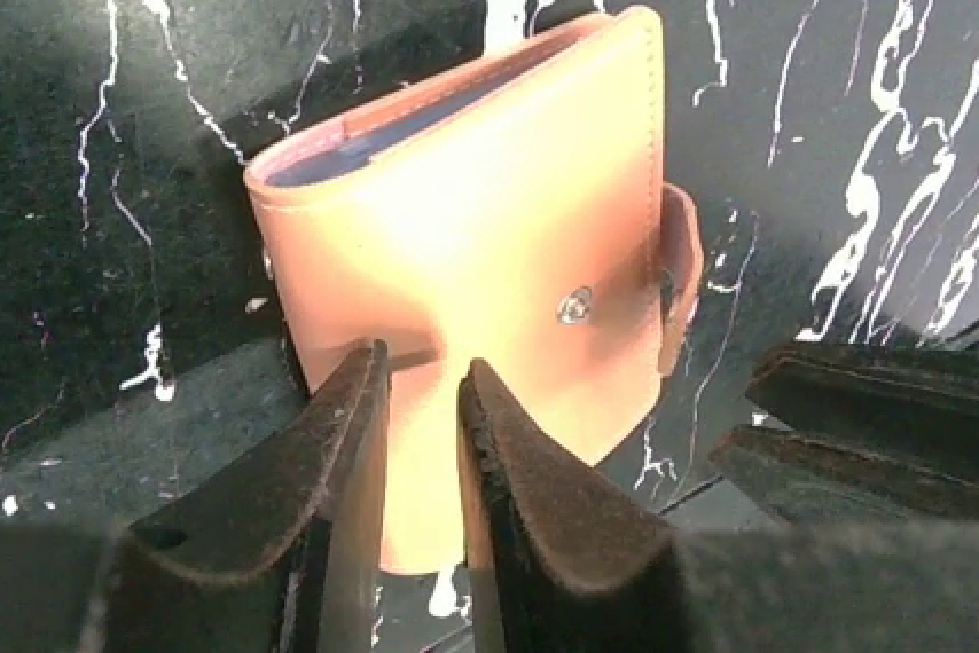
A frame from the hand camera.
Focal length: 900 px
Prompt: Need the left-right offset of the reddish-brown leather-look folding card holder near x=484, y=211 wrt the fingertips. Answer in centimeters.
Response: right: 1.0

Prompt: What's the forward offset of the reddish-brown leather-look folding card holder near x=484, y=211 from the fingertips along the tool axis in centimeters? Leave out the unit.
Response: 1.3

